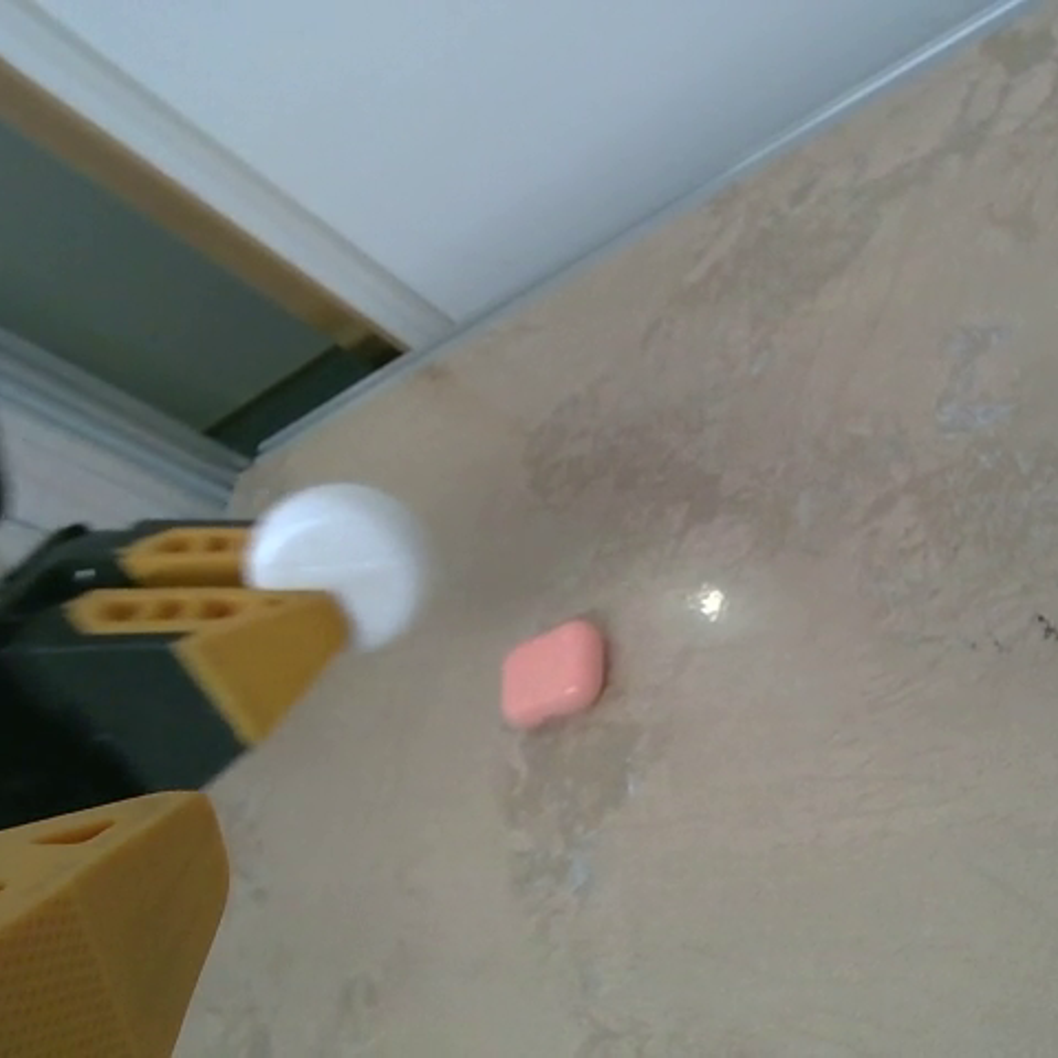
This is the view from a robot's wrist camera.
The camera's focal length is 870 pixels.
[request] Before I do anything, I need to know how wide the pink case is. In centimeters, please.
[reply] 4.2
[request] How much length does the pink case have? In centimeters, please.
[reply] 5.9
[request] please estimate depth for the pink case
In centimeters, please.
[reply] 41.1
